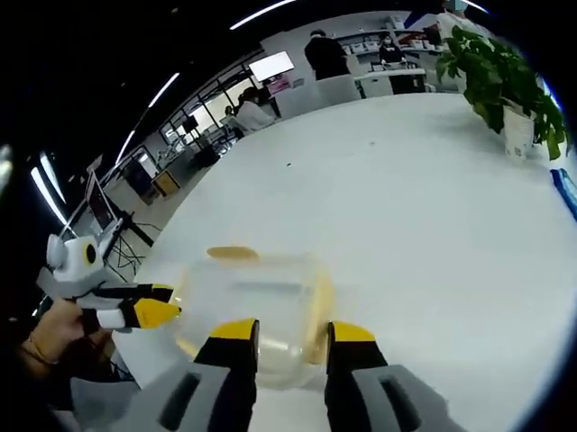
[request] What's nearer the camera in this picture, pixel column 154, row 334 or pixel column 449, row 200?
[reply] pixel column 449, row 200
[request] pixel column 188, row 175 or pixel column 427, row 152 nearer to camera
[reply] pixel column 427, row 152
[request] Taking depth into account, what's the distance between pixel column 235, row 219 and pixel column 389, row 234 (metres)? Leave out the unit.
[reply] 0.292
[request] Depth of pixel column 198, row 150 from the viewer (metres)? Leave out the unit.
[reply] 4.279
